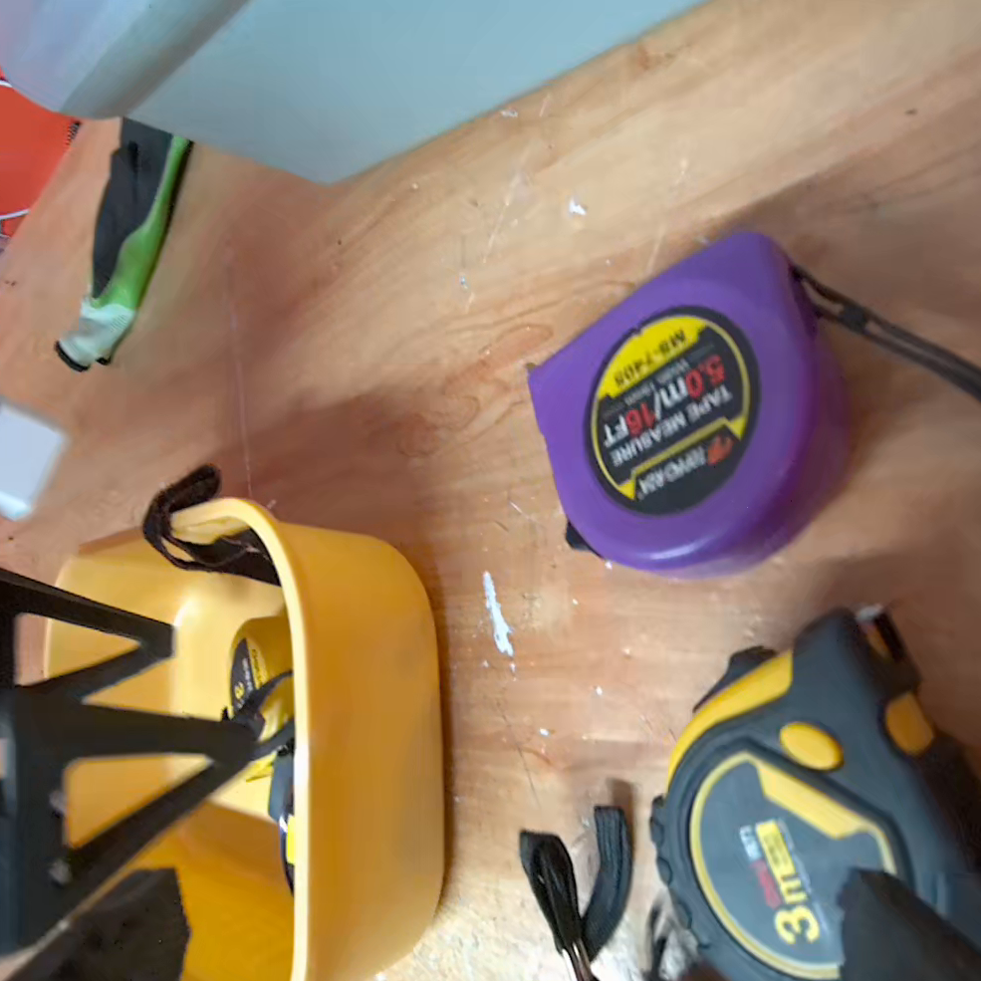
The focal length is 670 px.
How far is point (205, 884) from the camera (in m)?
0.32
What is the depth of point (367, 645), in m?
0.21
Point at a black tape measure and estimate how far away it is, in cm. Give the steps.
Position in the image: (816, 784)
Endpoints: (682, 914), (969, 765)
Size in the image = sqrt((969 - 682)^2 + (914 - 765)^2) = 323 px
True size: about 6.1 cm
Depth = focal length * true size / size in the image = 670 * 6.1 / 323 = 12.7 cm
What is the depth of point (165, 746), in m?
0.22
